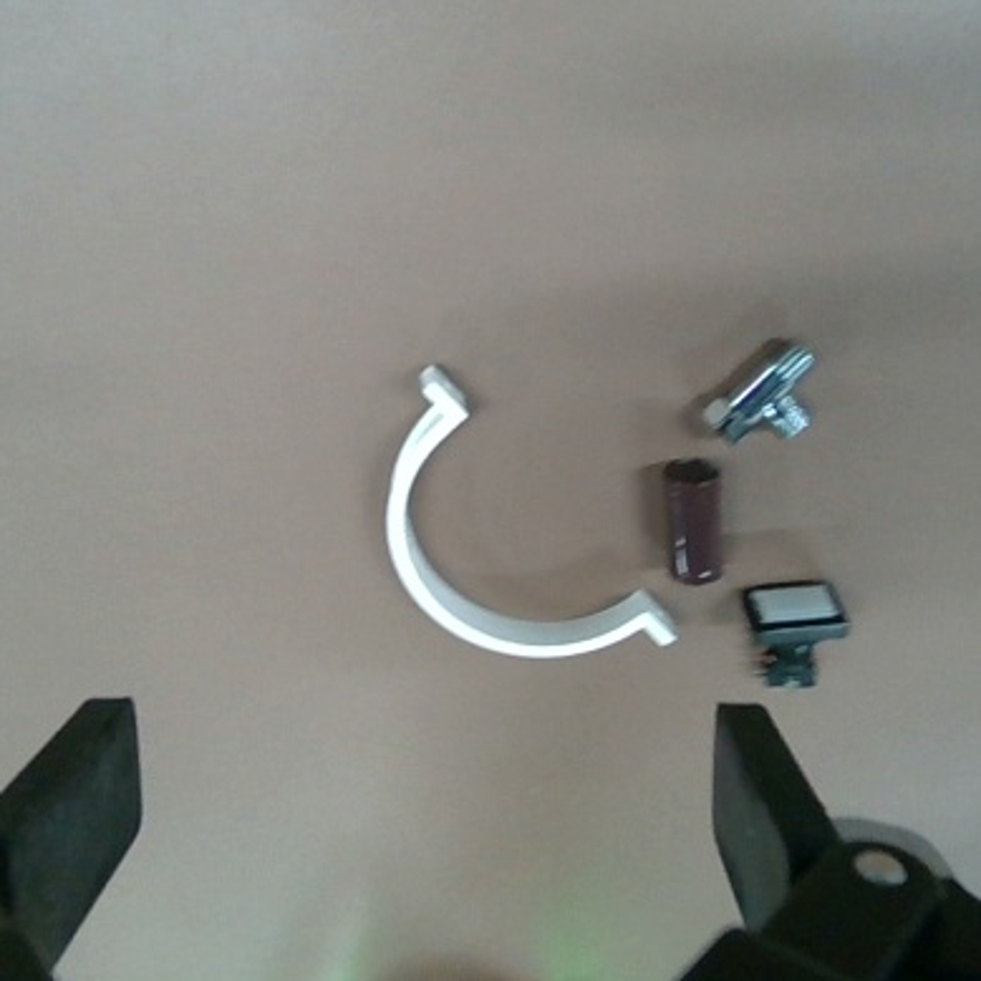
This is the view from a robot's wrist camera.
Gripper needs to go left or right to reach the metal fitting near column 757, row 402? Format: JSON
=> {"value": "right"}
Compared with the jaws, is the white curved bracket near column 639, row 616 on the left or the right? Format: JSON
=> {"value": "right"}
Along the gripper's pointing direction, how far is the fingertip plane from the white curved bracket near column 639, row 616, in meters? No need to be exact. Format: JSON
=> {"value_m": 0.36}
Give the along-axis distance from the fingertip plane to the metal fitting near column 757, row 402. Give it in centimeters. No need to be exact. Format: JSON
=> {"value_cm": 33}
